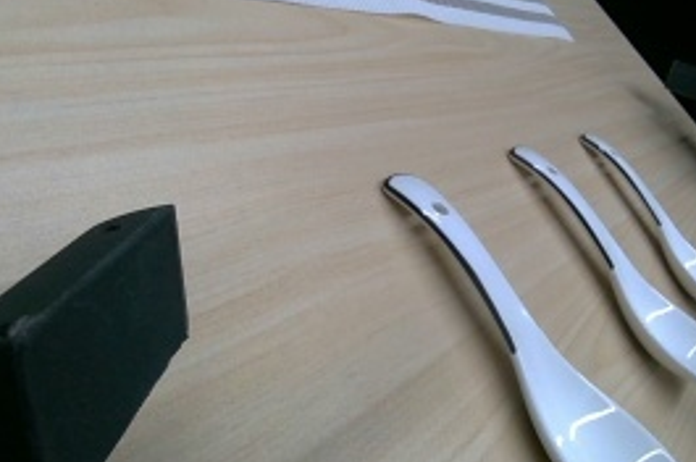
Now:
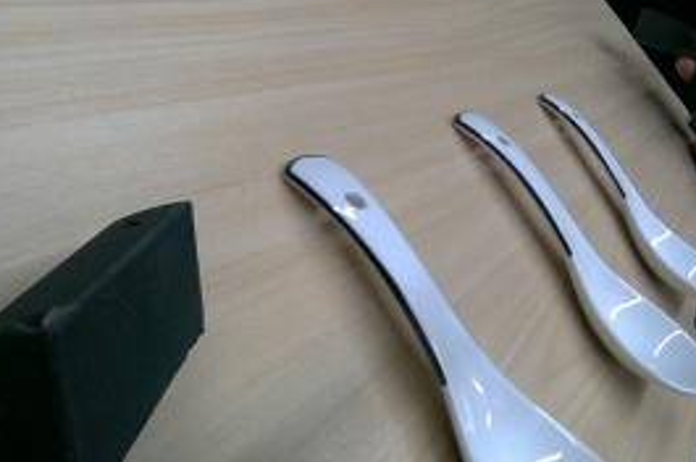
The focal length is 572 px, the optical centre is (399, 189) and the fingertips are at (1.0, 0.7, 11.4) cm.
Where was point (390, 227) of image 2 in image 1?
[468, 231]
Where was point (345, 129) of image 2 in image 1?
[424, 156]
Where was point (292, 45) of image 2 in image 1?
[381, 89]
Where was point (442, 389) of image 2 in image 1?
[512, 357]
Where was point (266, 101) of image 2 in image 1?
[365, 131]
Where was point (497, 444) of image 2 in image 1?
[558, 403]
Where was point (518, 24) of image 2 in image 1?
[560, 74]
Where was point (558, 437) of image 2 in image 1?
[607, 404]
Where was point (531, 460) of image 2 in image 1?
[586, 419]
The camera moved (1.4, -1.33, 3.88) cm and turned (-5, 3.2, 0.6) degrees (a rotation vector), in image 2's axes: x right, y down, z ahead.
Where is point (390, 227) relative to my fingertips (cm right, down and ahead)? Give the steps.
Same point in image 1: (468, 231)
Lens distortion: small
Corrected for the turn = (468, 231) rotated by (5, -3.2, -0.6) degrees = (436, 180)
Parallax in y = 180 - 227 = -47 px
Pixels from centre = 180 - 189 = -9 px
Depth = (focal length * move down - pixels from centre * move ahead) / parallax = (572 * (-1.33) - (-9) * 3.88) / (-47) = (-760.76 - (-34.92)) / (-47) = -725.84 / (-47) = 15.4 cm
Right of the camera = (x - centre x) * depth / focal length = (390 - 399) * 15.4 / 572 = -0.2 cm
Down from the camera = (y - centre y) * depth / focal length = (227 - 189) * 15.4 / 572 = 1.0 cm
From the fingertips = (right, down, depth) - fingertips = (-0.2, 1.0, 15.4) - (1.0, 0.7, 11.4) = (-1.2, 0.3, 4.0) cm
If I closed now, would that point be between the fingertips? no
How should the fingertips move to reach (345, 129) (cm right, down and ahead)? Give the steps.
Same point in image 1: (424, 156)
Lens distortion: small
Corrected for the turn = (424, 156) rotated by (5, -3.2, -0.6) degrees = (391, 105)
Parallax in x = 391 - 345 = 46 px
Pixels from centre = 391 - 399 = -8 px
Depth = (focal length * move right - pixels from centre * move ahead) / parallax = (572 * 1.4 - (-8) * 3.88) / 46 = (800.8 - (-31.04)) / 46 = 831.84 / 46 = 18.1 cm
Right of the camera = (x - centre x) * depth / focal length = (345 - 399) * 18.1 / 572 = -1.7 cm
Down from the camera = (y - centre y) * depth / focal length = (129 - 189) * 18.1 / 572 = -1.9 cm
From the fingertips = (right, down, depth) - fingertips = (-1.7, -1.9, 18.1) - (1.0, 0.7, 11.4) = (-2.7, -2.6, 6.7) cm
If I closed now, would that point be between the fingertips? no
